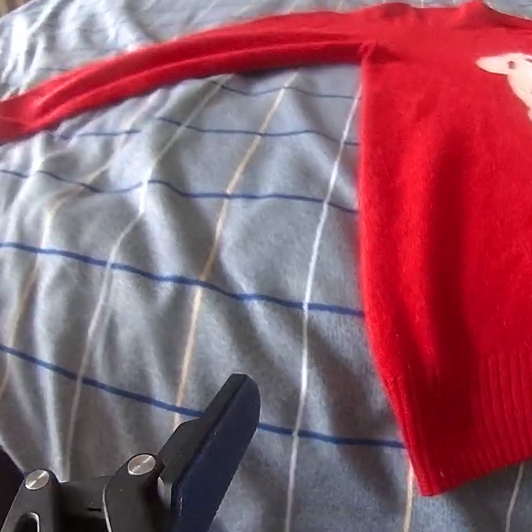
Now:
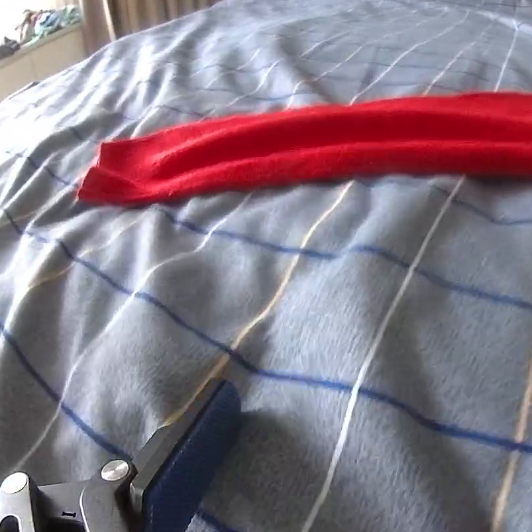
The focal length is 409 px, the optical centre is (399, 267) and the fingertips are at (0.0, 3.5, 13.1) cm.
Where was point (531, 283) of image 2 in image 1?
[256, 121]
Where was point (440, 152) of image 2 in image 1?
[220, 60]
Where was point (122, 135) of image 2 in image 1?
[12, 95]
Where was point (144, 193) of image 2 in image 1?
[33, 126]
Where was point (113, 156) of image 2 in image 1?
[9, 109]
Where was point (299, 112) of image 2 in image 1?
[133, 52]
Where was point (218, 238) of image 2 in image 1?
[81, 138]
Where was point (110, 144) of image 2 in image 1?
[5, 101]
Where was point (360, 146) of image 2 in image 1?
[168, 66]
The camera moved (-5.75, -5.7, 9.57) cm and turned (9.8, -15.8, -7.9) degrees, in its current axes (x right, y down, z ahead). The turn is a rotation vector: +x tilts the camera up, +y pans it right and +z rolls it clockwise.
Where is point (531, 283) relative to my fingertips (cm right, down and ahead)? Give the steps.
In image 1: (256, 121)
Lens distortion: too large to triangulate
Estimated depth: about 14.4 cm
Right of the camera: about 4.8 cm
Down from the camera: about 0.6 cm
Offset = (right, down, depth) - fingertips = (4.8, 0.6, 14.4) - (0.0, 3.5, 13.1) = (4.8, -2.9, 1.3) cm
If I closed now, would that point be between the fingertips? no
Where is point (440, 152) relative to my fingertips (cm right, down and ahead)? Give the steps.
In image 1: (220, 60)
Lens distortion: too large to triangulate
Estimated depth: about 19.4 cm
Right of the camera: about 2.0 cm
Down from the camera: about -5.6 cm
Offset = (right, down, depth) - fingertips = (2.0, -5.6, 19.4) - (0.0, 3.5, 13.1) = (2.0, -9.1, 6.3) cm
If I closed now, would that point be between the fingertips? no
